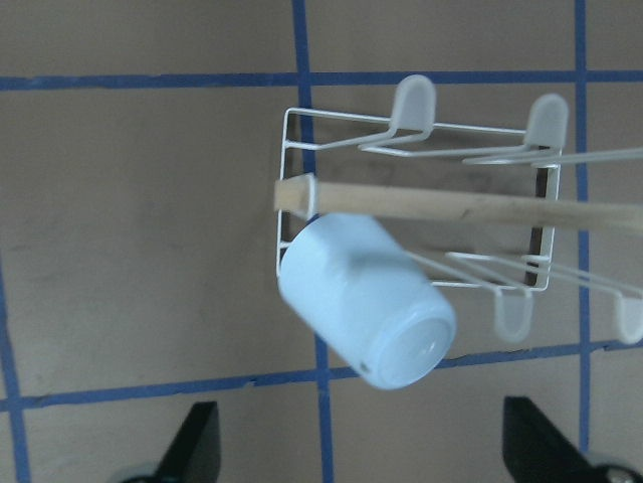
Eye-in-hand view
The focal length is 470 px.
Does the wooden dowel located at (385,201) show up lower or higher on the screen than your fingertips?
The wooden dowel located at (385,201) is higher in the shot.

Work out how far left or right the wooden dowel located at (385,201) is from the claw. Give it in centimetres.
Something like 1.5 centimeters right.

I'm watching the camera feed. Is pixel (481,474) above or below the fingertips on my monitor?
In the image, pixel (481,474) is below the fingertips.

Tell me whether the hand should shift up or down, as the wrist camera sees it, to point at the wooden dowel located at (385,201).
Move the hand up.

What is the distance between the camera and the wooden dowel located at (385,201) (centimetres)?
Looks like 20.1 centimeters.

